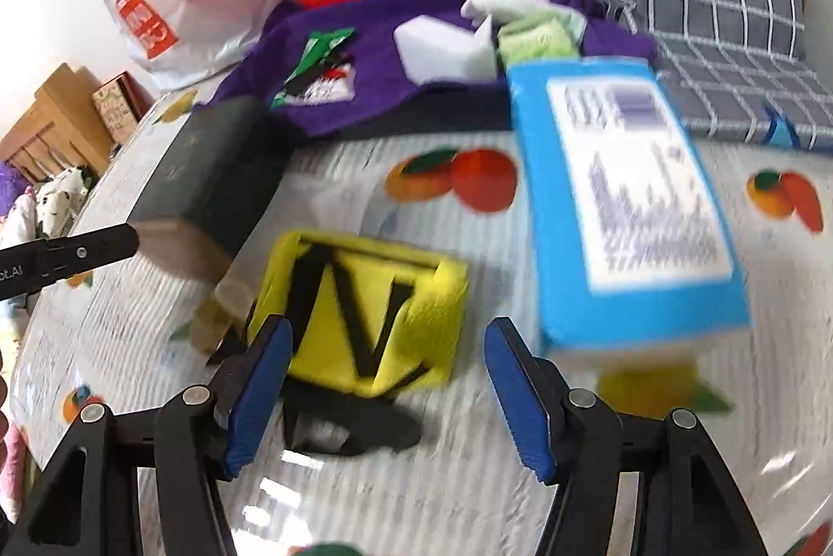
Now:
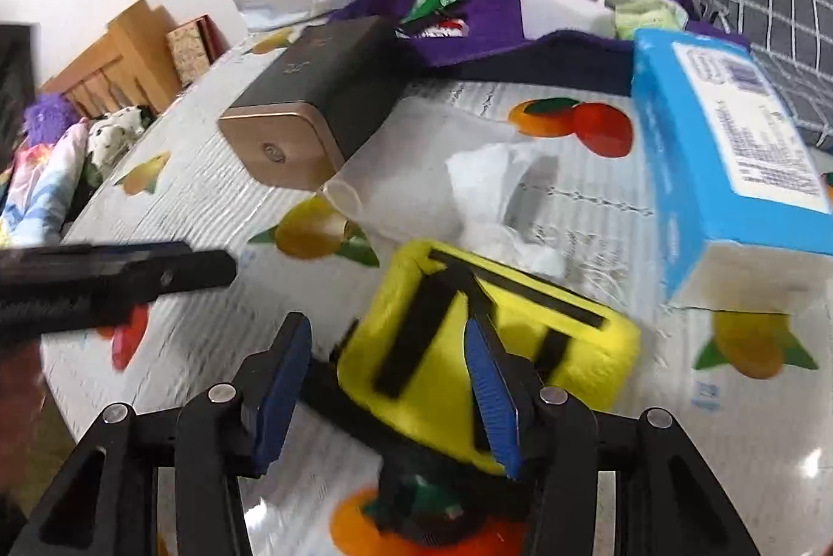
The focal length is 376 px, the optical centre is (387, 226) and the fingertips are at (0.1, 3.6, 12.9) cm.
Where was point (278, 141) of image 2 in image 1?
[171, 251]
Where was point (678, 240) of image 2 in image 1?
[540, 324]
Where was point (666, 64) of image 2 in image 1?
[536, 115]
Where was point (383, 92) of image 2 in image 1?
[267, 170]
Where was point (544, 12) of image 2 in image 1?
[418, 56]
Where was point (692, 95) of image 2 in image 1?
[560, 155]
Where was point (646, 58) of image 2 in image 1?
[516, 106]
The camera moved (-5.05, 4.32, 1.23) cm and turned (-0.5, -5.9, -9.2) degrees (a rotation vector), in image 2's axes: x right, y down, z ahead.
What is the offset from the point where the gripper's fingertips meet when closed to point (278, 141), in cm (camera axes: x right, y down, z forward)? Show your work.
In image 1: (171, 251)
Lens distortion: large, but it mostly cancels out here
Without the rotation = (171, 251) rotated by (0.5, 5.9, 9.2) degrees = (219, 216)
Disparity in y = 216 − 141 = 75 px
Pixels from centre = 216 − 226 = -10 px
Depth = (focal length × move down − pixels from centre × move ahead) / disparity = (376 × 4.32 − (-10) × 1.23) / 75 = (1624.32 − (-12.3)) / 75 = 1636.62 / 75 = 21.8 cm
Right of the camera ≈ -6.6 cm
Down from the camera ≈ -5.2 cm
Offset = (right, down, depth) − fingertips = (-6.6, -5.2, 21.8) − (0.1, 3.6, 12.9) = (-6.7, -8.8, 8.9) cm
Between the fingers? no
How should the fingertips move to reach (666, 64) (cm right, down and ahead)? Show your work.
In image 1: (536, 115)
Lens distortion: too large to triangulate
Estimated depth ≈ 14.1 cm
Right of the camera ≈ 14.5 cm
Down from the camera ≈ -8.4 cm
Offset = (right, down, depth) − fingertips = (14.5, -8.4, 14.1) − (0.1, 3.6, 12.9) = (14.4, -12.0, 1.2) cm
Between the fingers? no
